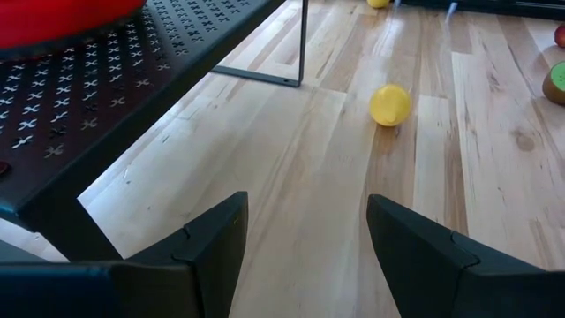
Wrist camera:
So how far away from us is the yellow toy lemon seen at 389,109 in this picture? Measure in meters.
0.299 m

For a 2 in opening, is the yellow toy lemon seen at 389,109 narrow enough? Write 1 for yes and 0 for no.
1

